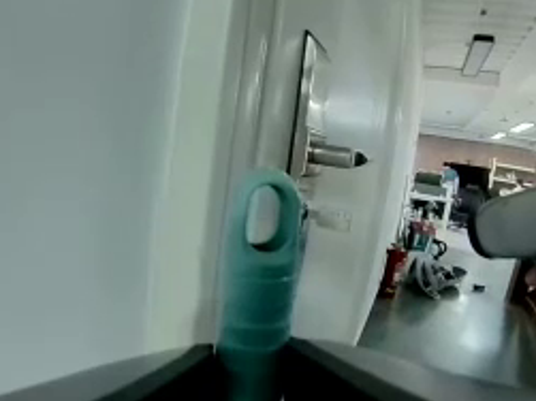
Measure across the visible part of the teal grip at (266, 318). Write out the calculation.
Physical size ≈ 2.2 cm
Edge pixels: (223, 315), (291, 321)
Apparent size = √((291 - 223)² + (321 - 315)²) = 68 px
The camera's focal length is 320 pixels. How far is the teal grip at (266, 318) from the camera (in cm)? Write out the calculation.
Depth = focal length × physical size / apparent size = 320 × 2.2 / 68 = 10.4 cm
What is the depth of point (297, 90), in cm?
32.6
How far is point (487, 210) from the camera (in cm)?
11.2
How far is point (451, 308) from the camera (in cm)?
233.9
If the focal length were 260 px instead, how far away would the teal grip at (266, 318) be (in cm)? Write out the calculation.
Depth = focal length × physical size / apparent size = 260 × 2.2 / 68 = 8.4 cm
